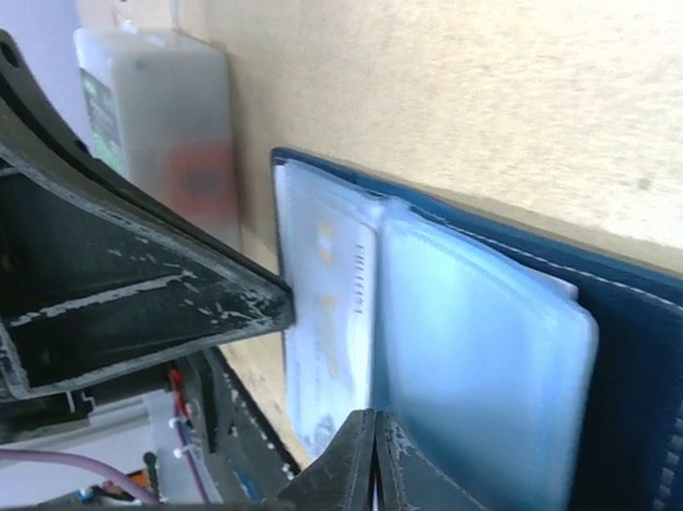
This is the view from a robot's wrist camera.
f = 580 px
In the left-right direction, the card holder at pixel [669, 320] is displaced from the claw by 4.3 cm right.
The estimated depth of the card holder at pixel [669, 320] from the camera is 8.3 cm.
